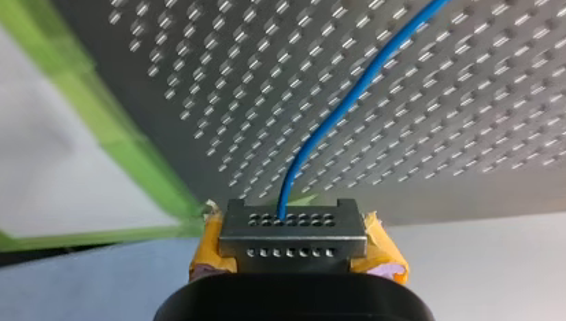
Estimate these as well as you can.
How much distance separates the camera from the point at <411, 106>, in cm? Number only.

27.5

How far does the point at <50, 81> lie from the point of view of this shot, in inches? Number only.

11.8

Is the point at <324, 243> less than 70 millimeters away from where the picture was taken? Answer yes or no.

no

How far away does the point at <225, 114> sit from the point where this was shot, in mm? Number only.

301

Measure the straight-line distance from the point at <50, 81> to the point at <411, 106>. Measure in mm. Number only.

255

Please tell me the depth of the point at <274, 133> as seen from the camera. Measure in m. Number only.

0.308

